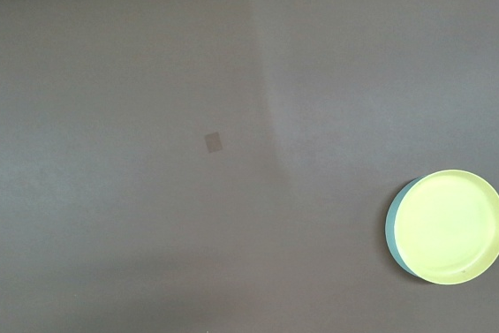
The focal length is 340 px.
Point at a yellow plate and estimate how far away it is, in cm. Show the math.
Location: (449, 219)
Edges: (433, 173), (460, 282)
Apparent size = sqrt((460 - 433)**2 + (282 - 173)**2) = 112 px
Real size ~ 18.9 cm
Distance = focal length * real size / apparent size = 340 * 18.9 / 112 = 57.4 cm
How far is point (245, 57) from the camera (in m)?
0.546
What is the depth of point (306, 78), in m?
0.552
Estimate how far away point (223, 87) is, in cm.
54.9
